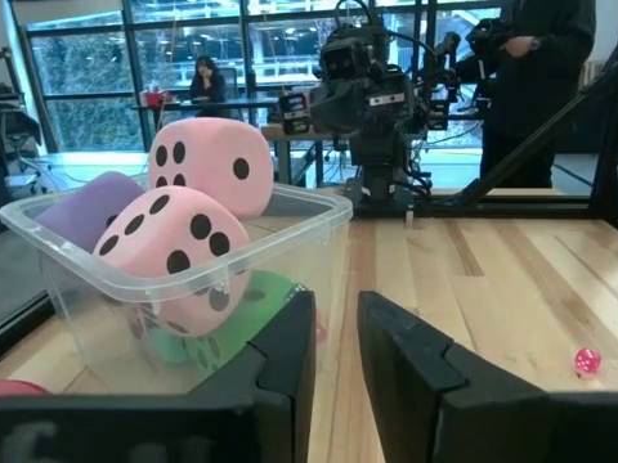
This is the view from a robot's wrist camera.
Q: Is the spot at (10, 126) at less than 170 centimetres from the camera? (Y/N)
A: N.
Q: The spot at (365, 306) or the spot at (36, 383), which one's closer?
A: Comparing the spot at (36, 383) with the spot at (365, 306), the nearer to the camera is the spot at (365, 306).
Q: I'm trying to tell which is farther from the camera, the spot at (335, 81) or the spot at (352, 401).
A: Of the spot at (335, 81) and the spot at (352, 401), the one farther from the camera is the spot at (335, 81).
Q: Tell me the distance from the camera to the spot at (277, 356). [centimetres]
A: In camera coordinates, the spot at (277, 356) has a depth of 6.9 centimetres.
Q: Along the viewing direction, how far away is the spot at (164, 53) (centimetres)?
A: Measured from the camera, the spot at (164, 53) is 424.1 centimetres away.
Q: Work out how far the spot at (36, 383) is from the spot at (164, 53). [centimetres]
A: The distance separating the spot at (36, 383) and the spot at (164, 53) is roughly 452.7 centimetres.
